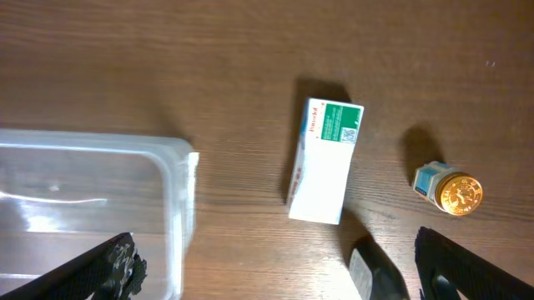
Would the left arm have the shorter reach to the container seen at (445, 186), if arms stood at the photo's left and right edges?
no

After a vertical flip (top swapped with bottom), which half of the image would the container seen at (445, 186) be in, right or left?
right

